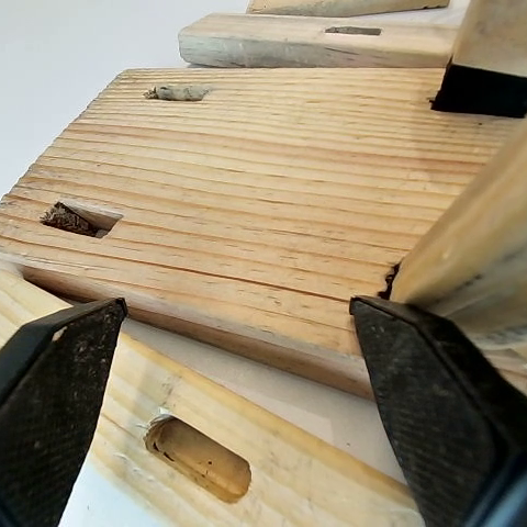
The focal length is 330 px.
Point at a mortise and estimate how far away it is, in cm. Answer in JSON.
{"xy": [220, 471], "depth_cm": 9.7}
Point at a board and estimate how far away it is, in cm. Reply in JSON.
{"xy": [251, 205], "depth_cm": 12.9}
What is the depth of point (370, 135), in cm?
14.1
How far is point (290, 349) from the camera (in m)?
0.10
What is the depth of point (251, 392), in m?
0.12
